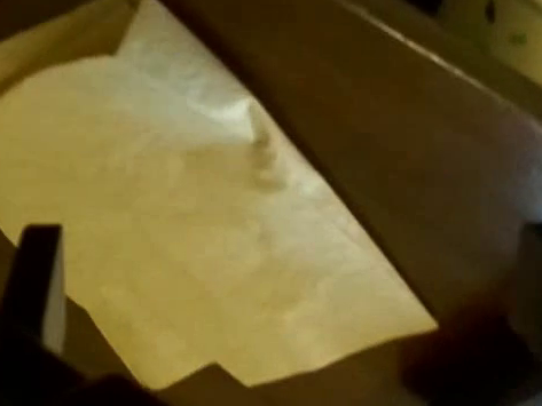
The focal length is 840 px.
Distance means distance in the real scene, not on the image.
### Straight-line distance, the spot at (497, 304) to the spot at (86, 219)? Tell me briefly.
Approximately 14.4cm.

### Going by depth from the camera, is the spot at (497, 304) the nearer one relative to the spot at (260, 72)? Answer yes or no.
No.

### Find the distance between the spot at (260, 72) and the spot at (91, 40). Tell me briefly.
Around 4.9cm, point to point.

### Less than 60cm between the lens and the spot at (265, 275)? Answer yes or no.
Yes.

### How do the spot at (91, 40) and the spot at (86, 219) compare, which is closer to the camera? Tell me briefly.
The spot at (91, 40), I think.

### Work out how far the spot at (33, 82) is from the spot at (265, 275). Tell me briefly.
10.9cm or so.

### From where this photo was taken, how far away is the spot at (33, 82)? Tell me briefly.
Looks like 24.1cm.

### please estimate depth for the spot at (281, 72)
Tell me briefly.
23.9cm or so.

